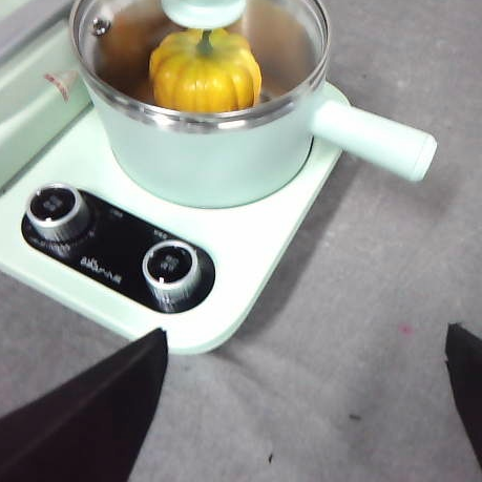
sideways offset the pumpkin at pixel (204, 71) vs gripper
Left by 7.1 cm.
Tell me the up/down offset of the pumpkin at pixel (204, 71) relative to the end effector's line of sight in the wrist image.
Up by 5.4 cm.
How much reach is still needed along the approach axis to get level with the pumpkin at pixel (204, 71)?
24.3 cm.
